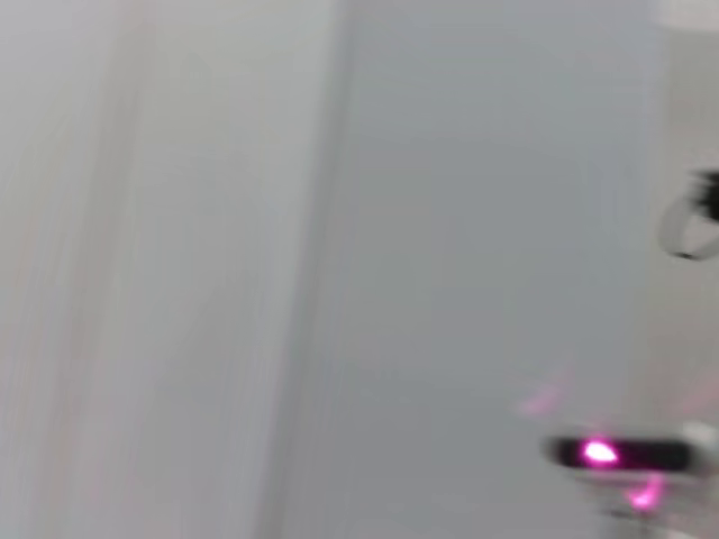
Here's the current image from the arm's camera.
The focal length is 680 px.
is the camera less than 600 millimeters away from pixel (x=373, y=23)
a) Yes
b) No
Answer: b
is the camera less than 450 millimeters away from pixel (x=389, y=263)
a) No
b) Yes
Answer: a
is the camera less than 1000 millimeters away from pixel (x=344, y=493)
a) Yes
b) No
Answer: a
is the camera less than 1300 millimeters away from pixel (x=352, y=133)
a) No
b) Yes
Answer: b
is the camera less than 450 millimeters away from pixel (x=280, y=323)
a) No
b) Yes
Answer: a
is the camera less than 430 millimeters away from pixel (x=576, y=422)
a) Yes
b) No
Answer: b
